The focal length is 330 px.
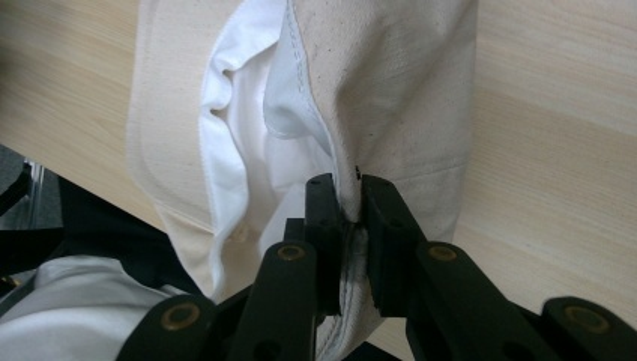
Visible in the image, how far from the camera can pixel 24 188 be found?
121.3 centimetres

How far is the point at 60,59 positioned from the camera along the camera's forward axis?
0.967 feet

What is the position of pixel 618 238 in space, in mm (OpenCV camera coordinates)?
(169, 33, 183)

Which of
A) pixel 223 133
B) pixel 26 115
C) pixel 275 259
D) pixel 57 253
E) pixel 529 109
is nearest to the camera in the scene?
pixel 275 259

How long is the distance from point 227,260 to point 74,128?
20.4 cm

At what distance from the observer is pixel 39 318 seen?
0.297 metres

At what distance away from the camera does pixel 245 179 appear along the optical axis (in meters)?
0.231

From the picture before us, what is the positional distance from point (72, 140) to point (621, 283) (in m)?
0.432

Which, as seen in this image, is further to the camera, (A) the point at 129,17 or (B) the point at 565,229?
(A) the point at 129,17

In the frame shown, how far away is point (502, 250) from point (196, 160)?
0.746 ft

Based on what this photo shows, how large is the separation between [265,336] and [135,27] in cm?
29.8

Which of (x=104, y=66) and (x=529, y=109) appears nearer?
(x=529, y=109)

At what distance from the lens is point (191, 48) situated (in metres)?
0.253

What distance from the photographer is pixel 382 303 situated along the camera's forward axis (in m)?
0.080

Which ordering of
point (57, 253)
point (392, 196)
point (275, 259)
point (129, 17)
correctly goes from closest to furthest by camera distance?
point (275, 259) → point (392, 196) → point (129, 17) → point (57, 253)

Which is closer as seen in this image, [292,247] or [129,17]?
[292,247]

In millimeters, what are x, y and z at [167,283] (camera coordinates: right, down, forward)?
(-146, 100, 316)

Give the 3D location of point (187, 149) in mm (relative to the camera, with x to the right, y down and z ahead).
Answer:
(-106, -25, 263)

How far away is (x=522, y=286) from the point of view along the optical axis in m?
0.203

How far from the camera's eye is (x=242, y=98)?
0.226 m

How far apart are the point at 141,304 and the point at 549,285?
322mm

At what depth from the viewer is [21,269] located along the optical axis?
1.516ft

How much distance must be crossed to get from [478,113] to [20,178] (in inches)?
61.77
